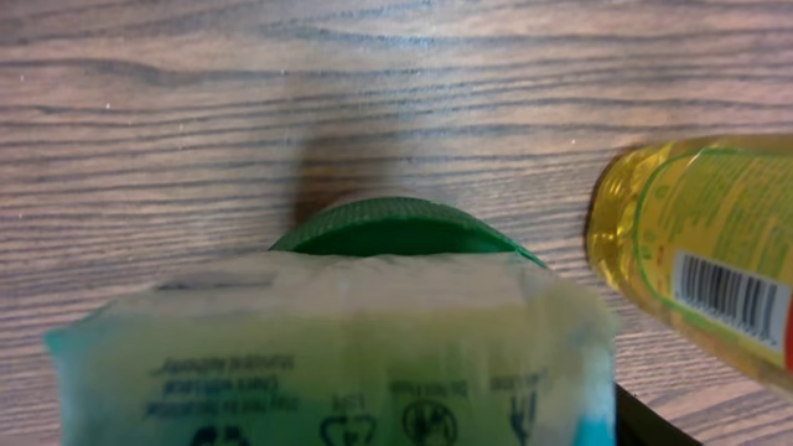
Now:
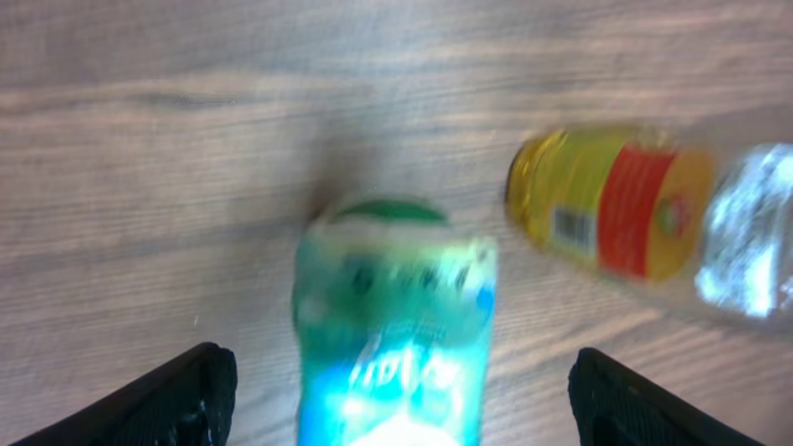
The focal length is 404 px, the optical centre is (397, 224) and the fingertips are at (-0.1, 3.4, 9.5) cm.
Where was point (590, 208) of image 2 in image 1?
[773, 280]
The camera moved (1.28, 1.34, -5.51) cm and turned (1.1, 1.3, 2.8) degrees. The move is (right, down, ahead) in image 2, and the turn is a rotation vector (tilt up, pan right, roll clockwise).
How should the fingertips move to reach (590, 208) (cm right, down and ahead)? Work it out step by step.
Match in image 1: (773, 280)
Lens distortion: small
With the camera's turn undone = (773, 280) rotated by (-1.1, -1.3, -2.8) degrees = (760, 269)
Shift in x = 760 - 590 = 170 px
Pixels from centre = 760 - 397 = 363 px
Depth = (focal length × move right - pixels from centre × move ahead) / shift = (404 × 1.28 - 363 × (-5.51)) / 170 = (517.12 - (-2000.13)) / 170 = 2517.25 / 170 = 14.8 cm
Right of the camera = (x - centre x) × depth / focal length = (590 - 397) × 14.8 / 404 = 7.1 cm
Down from the camera = (y - centre y) × depth / focal length = (208 - 224) × 14.8 / 404 = -0.6 cm
From the fingertips = (right, down, depth) - fingertips = (7.1, -0.6, 14.8) - (-0.1, 3.4, 9.5) = (7.2, -4.0, 5.3) cm
Would the fingertips close on that exact spot? no
